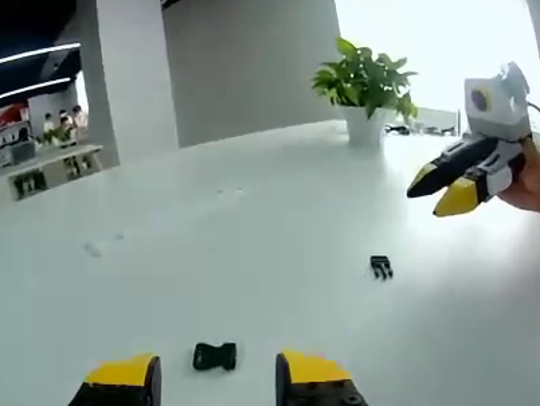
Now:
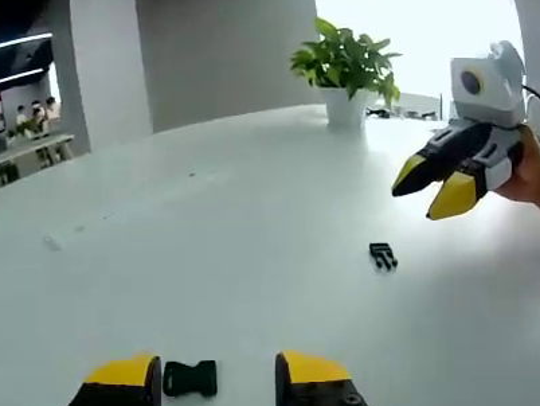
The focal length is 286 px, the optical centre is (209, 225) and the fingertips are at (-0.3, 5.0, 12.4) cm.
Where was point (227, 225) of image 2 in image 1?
[249, 236]
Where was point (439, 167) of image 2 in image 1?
[449, 174]
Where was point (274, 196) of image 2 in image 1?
[293, 212]
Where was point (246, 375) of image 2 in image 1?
[252, 372]
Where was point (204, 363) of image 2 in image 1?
[227, 345]
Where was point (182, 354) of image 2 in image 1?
[207, 339]
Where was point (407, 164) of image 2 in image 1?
[421, 171]
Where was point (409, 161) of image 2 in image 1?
[422, 169]
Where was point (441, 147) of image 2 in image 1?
[452, 157]
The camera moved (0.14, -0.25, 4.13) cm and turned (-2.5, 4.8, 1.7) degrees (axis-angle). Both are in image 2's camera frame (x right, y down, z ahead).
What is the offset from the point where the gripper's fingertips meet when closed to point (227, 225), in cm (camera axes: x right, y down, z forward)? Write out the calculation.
In image 1: (249, 236)
Lens distortion: small
Without the rotation = (249, 236) rotated by (2.5, -4.8, -1.7) degrees = (225, 223)
Shift in x = 225 − 227 = -2 px, too small to triangulate
Estimated depth ≈ 29.8 cm
Right of the camera = (x − centre x) × depth ÷ focal length = (227 − 209) × 29.8 ÷ 286 = 1.9 cm
Down from the camera = (y − centre y) × depth ÷ focal length = (225 − 225) × 29.8 ÷ 286 = 0.0 cm
From the fingertips = (right, down, depth) − fingertips = (1.9, 0.0, 29.8) − (-0.3, 5.0, 12.4) = (2.2, -5.0, 17.4) cm
If I closed now, would that point be between the fingertips? no
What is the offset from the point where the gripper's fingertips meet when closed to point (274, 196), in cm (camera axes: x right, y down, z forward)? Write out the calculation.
In image 1: (293, 212)
Lens distortion: small
Without the rotation = (293, 212) rotated by (2.5, -4.8, -1.7) degrees = (267, 198)
Shift in x = 267 − 274 = -7 px, too small to triangulate
Estimated depth ≈ 35.1 cm
Right of the camera ≈ 8.2 cm
Down from the camera ≈ -3.6 cm
From the fingertips = (right, down, depth) − fingertips = (8.2, -3.6, 35.1) − (-0.3, 5.0, 12.4) = (8.5, -8.6, 22.7) cm
If I closed now, would that point be between the fingertips? no
